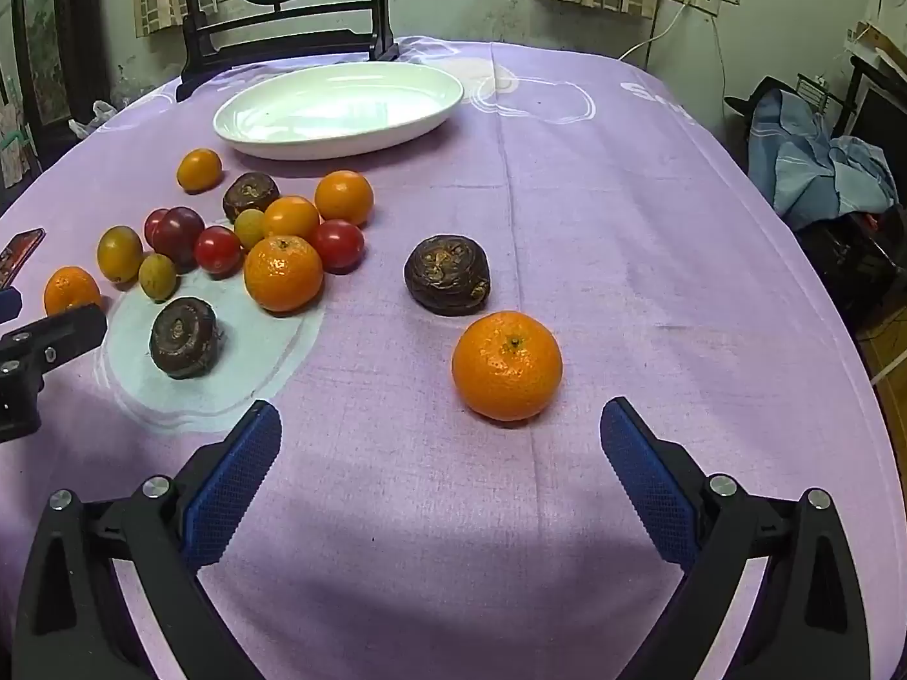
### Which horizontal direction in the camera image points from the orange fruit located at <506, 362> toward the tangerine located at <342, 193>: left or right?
left

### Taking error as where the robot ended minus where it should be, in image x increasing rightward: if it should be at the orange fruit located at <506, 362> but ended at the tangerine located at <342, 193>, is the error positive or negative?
negative

